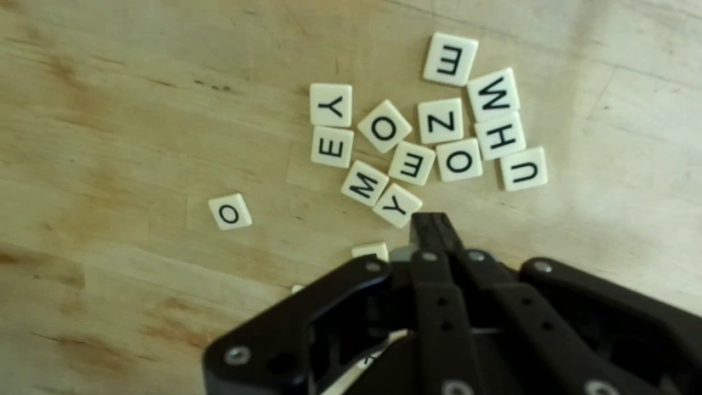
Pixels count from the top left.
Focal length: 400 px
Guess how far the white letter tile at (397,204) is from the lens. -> 20.1 cm.
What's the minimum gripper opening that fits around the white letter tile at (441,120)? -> 1.9 cm.
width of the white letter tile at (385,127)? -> 1.9 cm.
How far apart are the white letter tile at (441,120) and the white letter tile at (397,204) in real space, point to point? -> 4.7 cm.
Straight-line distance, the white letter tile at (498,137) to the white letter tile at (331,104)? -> 7.6 cm.
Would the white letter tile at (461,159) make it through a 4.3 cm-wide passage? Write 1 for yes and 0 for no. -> 1
